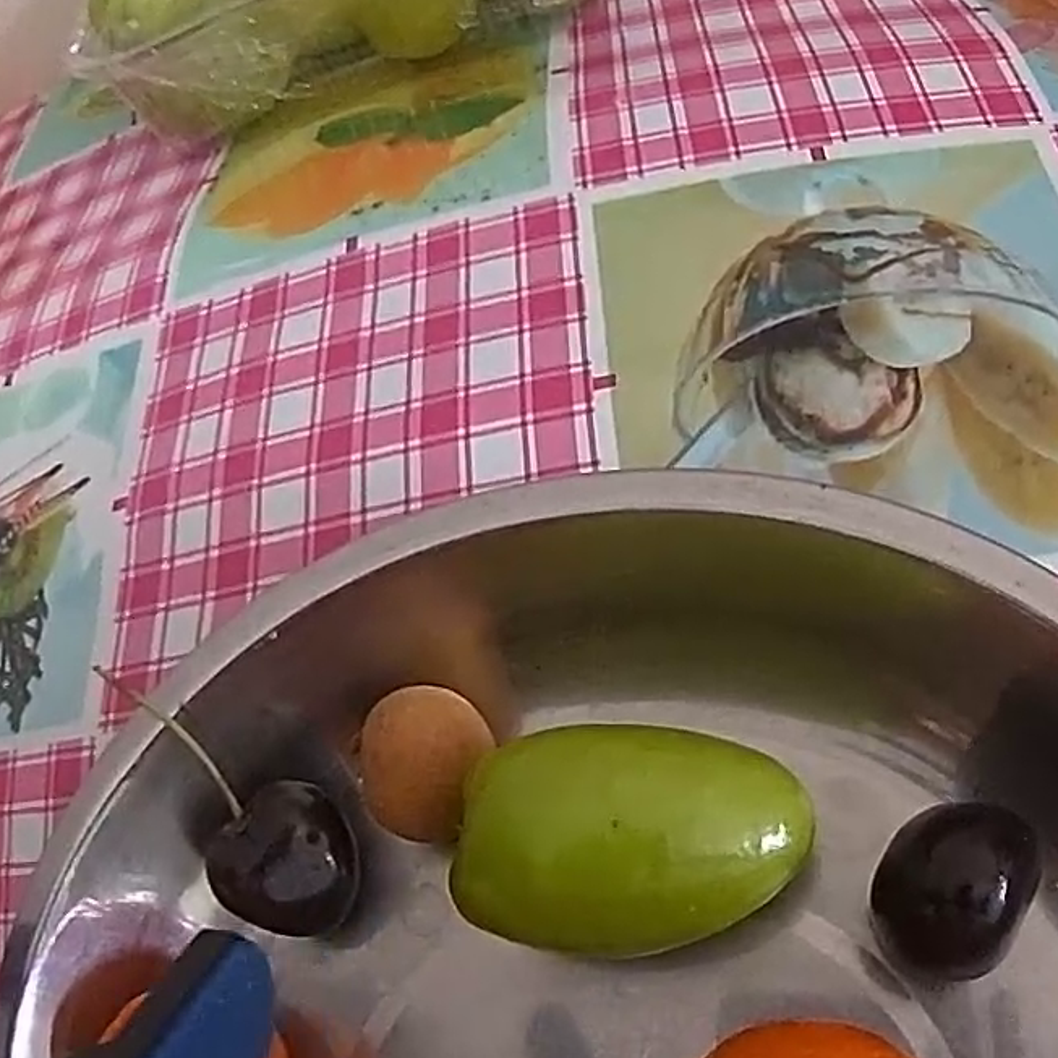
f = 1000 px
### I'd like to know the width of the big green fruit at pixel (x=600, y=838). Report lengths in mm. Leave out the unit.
35

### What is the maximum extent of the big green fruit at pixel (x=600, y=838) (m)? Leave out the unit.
0.051

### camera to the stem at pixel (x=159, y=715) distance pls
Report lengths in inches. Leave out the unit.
6.3

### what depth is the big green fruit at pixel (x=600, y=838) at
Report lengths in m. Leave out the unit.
0.143

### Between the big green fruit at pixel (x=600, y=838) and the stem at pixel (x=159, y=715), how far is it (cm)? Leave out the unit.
8.4

